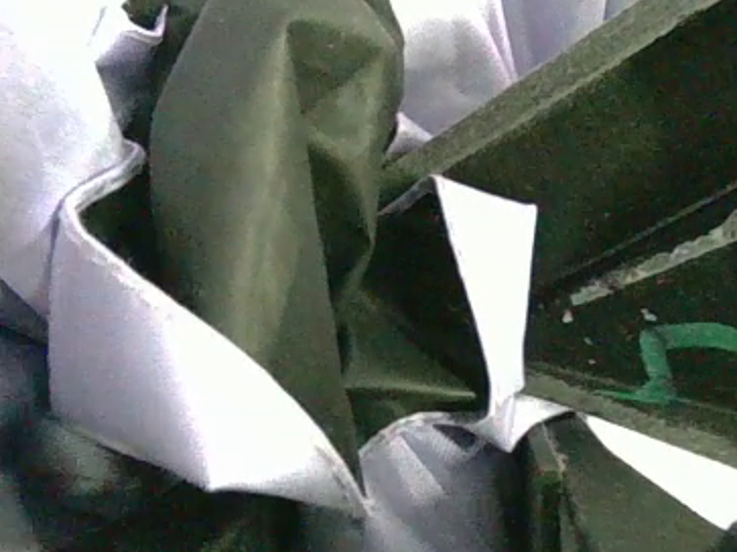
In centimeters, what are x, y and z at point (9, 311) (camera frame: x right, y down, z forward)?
(-4.3, 0.4, 11.3)

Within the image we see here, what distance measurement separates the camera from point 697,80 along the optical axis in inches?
3.62

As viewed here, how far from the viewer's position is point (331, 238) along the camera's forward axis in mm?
110

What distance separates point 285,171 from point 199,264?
0.046 ft

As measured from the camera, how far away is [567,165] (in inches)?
4.01

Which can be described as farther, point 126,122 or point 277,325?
point 126,122

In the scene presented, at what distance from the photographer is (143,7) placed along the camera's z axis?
0.402 feet

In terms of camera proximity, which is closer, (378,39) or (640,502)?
(640,502)

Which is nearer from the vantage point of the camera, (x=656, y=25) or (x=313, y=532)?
(x=656, y=25)

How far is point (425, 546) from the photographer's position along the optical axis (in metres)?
0.108

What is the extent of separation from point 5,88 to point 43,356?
0.035 meters

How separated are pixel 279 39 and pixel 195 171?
0.059 ft

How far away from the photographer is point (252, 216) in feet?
0.320

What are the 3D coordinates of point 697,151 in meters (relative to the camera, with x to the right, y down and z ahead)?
(0.035, -0.013, 0.091)

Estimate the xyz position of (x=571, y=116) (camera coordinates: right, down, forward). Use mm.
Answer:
(23, -18, 98)

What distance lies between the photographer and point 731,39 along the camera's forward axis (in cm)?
8.4

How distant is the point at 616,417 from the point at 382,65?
0.180 feet

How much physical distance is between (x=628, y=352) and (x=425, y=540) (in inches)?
1.38

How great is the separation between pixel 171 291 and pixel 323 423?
0.022 metres

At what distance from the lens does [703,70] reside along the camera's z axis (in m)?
0.087

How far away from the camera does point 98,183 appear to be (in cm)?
10.9
